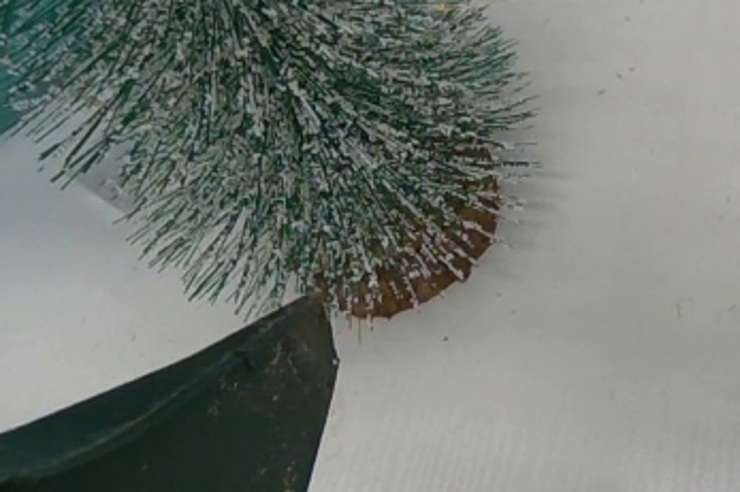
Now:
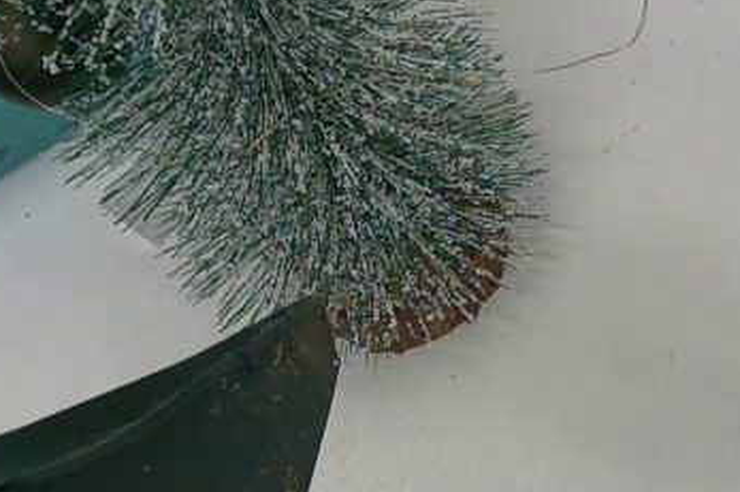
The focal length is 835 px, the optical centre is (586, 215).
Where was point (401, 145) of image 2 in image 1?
[374, 88]
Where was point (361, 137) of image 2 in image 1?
[326, 77]
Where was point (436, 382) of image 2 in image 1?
[428, 346]
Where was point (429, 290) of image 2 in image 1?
[413, 247]
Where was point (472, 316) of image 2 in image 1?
[461, 274]
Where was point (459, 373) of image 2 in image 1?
[453, 336]
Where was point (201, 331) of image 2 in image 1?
[170, 301]
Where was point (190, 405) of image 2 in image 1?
on the gripper
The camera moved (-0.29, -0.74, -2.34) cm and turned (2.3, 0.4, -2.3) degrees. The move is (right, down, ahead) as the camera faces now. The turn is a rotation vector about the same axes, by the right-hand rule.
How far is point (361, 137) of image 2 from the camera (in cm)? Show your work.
In image 1: (326, 77)
Lens distortion: small
With the camera's turn undone = (326, 77) rotated by (-2.3, -0.4, 2.3) degrees = (326, 101)
Parallax in y = 101 - 137 = -36 px
Pixels from centre = 101 - 215 = -114 px
Depth = (focal length * move down - pixels from centre * move ahead) / parallax = (835 * (-0.74) - (-114) * (-2.34)) / (-36) = (-617.9 - 266.76) / (-36) = -884.66 / (-36) = 24.6 cm
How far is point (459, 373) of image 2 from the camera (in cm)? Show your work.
In image 1: (453, 336)
Lens distortion: small
With the camera's turn undone = (453, 336) rotated by (-2.3, -0.4, 2.3) degrees = (441, 365)
Parallax in x = 441 - 459 = -18 px
Pixels from centre = 441 - 586 = -145 px
Depth = (focal length * move right - pixels from centre * move ahead) / parallax = (835 * (-0.29) - (-145) * (-2.34)) / (-18) = (-242.15 - 339.3) / (-18) = -581.45 / (-18) = 32.3 cm
